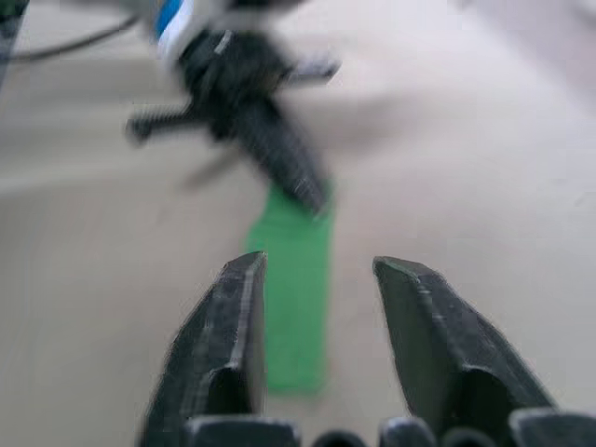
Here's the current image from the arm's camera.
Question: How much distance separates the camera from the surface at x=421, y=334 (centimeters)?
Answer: 7.0 cm

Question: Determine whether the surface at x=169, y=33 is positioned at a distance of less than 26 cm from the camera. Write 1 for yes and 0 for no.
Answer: 1

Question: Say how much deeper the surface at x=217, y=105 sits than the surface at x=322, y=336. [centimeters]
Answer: 4.2 cm

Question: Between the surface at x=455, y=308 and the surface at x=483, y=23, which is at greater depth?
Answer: the surface at x=483, y=23

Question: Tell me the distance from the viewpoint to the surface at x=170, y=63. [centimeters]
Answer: 19.5 cm

